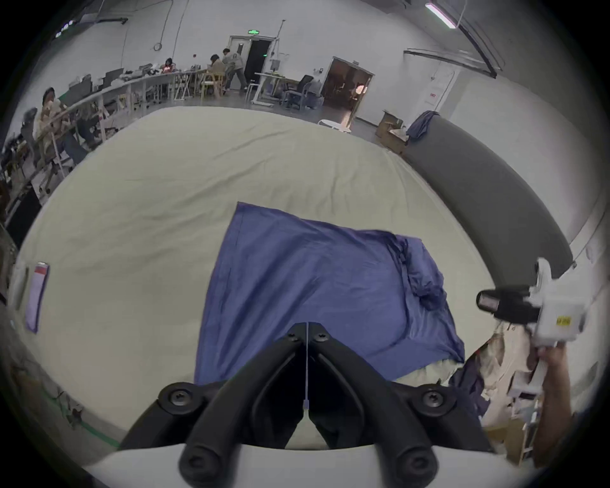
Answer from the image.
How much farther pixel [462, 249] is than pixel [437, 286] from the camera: 28.1 cm.
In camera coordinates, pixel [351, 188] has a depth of 58.0 cm.
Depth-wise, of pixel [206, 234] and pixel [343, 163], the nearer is pixel [206, 234].
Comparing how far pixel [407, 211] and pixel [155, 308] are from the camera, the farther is pixel [407, 211].
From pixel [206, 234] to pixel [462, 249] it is 96.8 cm.
